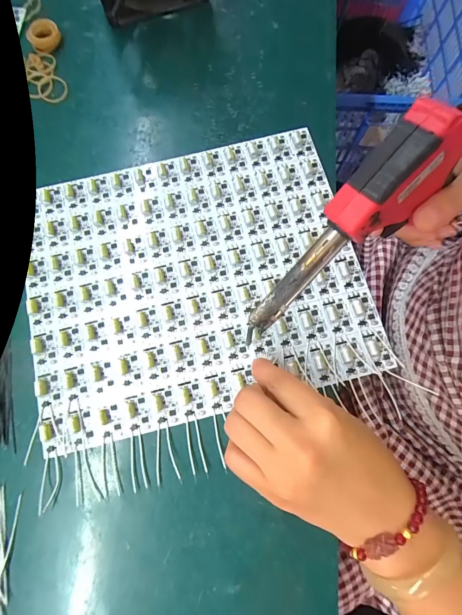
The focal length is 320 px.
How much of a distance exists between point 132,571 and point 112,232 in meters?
0.273

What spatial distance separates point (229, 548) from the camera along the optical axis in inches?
9.32

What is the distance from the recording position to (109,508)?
24.4cm

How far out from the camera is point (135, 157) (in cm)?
32.2

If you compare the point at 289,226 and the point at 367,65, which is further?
the point at 367,65

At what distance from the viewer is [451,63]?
900 mm

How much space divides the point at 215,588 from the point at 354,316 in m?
0.231

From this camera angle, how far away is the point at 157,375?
0.874 ft

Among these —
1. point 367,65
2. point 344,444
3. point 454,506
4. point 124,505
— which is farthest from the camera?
point 367,65

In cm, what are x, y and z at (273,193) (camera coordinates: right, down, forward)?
(4.0, -10.9, 30.6)

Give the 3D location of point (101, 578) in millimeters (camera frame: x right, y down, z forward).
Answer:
(-94, 197, 233)

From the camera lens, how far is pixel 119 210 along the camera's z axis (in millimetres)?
303

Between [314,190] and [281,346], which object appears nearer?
[281,346]

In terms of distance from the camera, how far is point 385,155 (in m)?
0.184

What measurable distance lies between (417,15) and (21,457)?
5.171 feet

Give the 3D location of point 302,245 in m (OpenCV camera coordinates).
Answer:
(0.065, -0.056, 0.289)

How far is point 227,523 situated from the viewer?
240 millimetres

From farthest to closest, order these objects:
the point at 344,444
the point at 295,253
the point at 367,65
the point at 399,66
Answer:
the point at 367,65 → the point at 399,66 → the point at 295,253 → the point at 344,444

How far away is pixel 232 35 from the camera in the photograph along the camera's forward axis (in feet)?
1.186

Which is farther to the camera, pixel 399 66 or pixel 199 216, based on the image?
pixel 399 66

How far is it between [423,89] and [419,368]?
3.387 ft

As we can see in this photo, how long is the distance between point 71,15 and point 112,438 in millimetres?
459

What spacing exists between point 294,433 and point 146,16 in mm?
461
